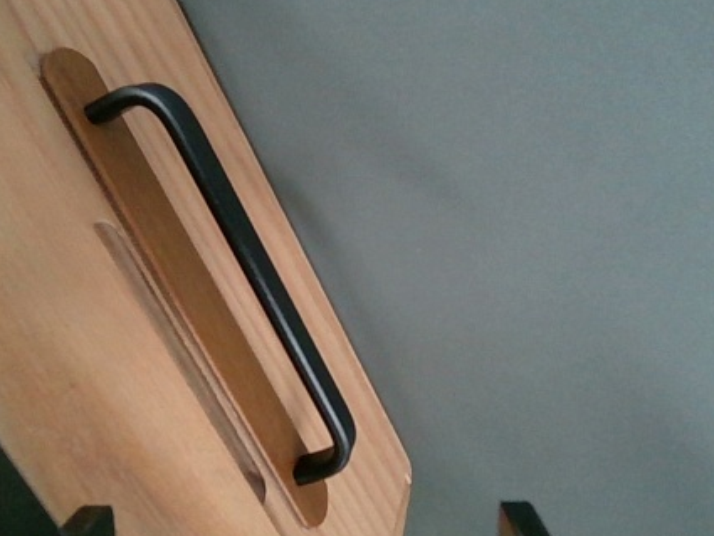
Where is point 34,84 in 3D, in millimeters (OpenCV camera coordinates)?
(-107, -60, 212)

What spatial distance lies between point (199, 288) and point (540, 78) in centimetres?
19.3

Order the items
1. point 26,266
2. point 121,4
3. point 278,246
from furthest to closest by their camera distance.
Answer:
point 278,246
point 121,4
point 26,266

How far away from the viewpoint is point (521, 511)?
0.13 metres

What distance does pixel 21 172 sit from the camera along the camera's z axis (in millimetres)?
173

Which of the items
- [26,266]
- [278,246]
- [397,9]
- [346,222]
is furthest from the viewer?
[346,222]

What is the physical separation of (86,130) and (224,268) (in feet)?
0.27

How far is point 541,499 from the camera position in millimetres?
408

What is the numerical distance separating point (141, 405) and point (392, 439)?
8.99 inches

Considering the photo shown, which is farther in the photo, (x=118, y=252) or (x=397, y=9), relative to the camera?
(x=397, y=9)

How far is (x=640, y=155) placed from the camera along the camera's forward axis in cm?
32.3

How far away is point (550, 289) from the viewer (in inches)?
14.06

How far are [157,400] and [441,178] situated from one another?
0.21m

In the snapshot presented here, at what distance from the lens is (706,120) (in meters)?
0.31

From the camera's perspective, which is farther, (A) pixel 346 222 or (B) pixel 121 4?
(A) pixel 346 222

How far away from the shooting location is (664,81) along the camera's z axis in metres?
0.31

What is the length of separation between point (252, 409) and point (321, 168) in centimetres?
15.6

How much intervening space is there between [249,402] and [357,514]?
0.303ft

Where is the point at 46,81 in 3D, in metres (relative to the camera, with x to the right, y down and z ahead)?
(-0.104, -0.062, 0.215)

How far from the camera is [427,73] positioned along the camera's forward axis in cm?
32.9

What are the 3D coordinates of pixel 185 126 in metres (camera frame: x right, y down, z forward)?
(-0.059, -0.049, 0.224)

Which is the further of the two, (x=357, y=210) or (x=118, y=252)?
(x=357, y=210)

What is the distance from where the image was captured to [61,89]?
0.22 m
